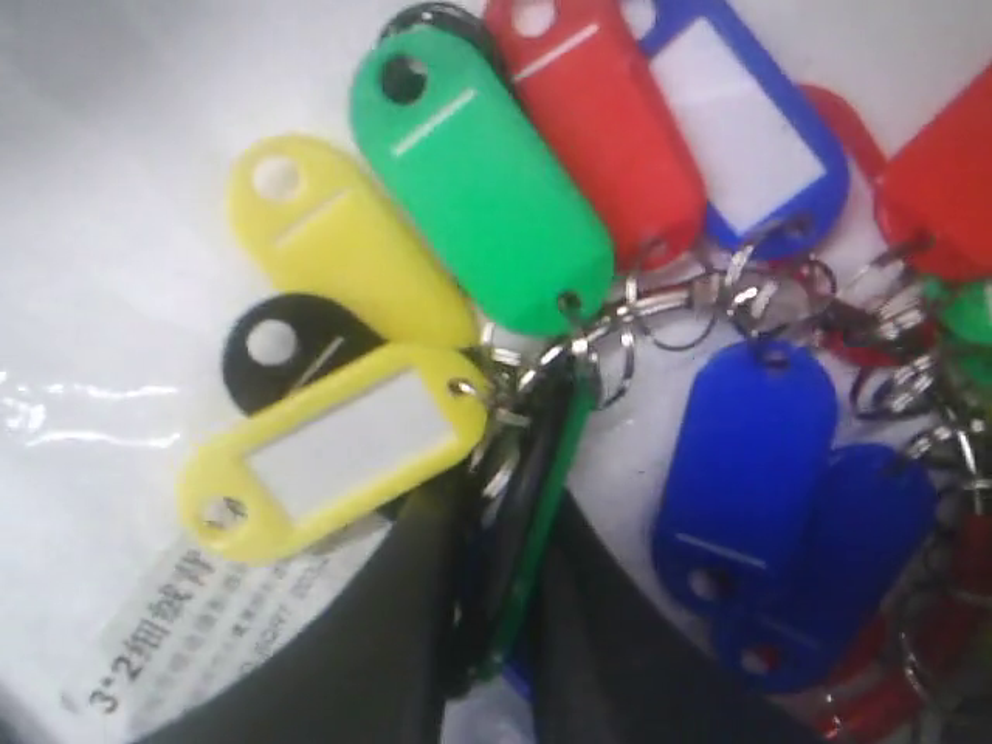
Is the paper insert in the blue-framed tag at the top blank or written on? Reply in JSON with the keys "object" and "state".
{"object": "paper insert in blue-framed tag", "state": "blank"}
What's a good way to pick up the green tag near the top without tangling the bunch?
Grip the flat plastic body by its free rounded end and lift slowly, since its other end is linked by a ring to the rest of the bunch.
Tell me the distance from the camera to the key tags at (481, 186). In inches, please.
approx. 4.2 inches
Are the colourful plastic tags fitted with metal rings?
Yes, the plastic tags have metal rings through their holes.
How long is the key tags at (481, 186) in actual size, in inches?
approx. 1.7 inches
